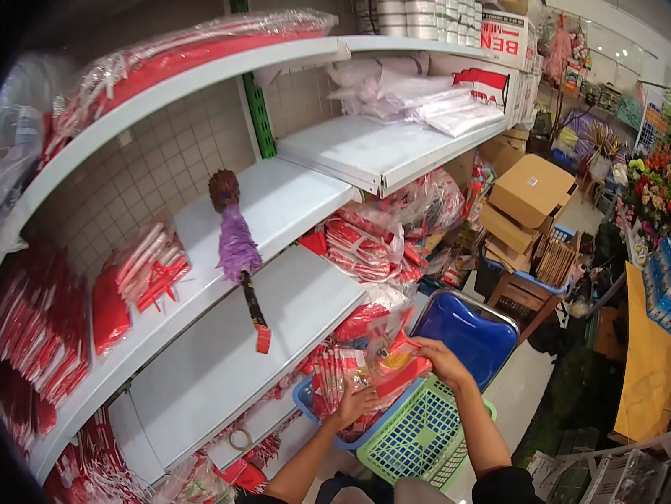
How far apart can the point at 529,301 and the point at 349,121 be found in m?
1.03

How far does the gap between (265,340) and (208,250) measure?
0.27 meters

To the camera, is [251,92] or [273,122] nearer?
[251,92]

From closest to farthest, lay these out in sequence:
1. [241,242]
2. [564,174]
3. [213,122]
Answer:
[241,242]
[213,122]
[564,174]

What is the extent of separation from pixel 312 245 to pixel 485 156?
3.750ft

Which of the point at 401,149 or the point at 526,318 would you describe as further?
the point at 526,318

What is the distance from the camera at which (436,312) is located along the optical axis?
2.593ft

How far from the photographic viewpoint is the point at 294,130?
78.2 centimetres

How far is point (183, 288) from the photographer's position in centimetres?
39.0

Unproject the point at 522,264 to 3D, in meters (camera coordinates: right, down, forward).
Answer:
(0.729, 0.047, 0.816)

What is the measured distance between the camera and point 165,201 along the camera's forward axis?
1.871 ft

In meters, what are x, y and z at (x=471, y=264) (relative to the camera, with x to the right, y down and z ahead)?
(0.799, 0.074, 1.378)

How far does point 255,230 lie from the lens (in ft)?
1.54

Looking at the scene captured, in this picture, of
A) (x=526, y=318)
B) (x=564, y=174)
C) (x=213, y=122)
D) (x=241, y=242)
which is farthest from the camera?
(x=526, y=318)

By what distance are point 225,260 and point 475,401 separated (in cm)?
49.1

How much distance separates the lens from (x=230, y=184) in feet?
1.72

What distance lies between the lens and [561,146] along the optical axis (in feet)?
6.90

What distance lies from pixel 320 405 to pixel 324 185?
65.3cm

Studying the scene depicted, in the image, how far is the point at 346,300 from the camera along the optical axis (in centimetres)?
74.1

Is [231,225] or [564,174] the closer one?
[231,225]

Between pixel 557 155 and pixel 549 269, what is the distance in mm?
2715

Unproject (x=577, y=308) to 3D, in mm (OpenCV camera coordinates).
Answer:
(1730, 413, 1204)

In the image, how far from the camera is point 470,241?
55.71 inches
